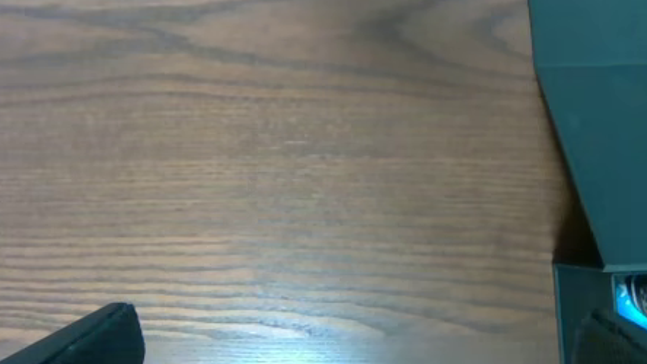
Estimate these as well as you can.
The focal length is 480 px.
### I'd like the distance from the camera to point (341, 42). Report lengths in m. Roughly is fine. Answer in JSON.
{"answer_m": 0.40}

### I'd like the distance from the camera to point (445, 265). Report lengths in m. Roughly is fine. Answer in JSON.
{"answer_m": 0.38}

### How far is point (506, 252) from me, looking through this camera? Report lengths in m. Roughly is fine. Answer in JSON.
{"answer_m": 0.38}

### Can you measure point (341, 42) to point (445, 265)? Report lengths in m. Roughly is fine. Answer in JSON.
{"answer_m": 0.21}

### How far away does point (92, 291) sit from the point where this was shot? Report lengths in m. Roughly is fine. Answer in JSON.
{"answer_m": 0.39}

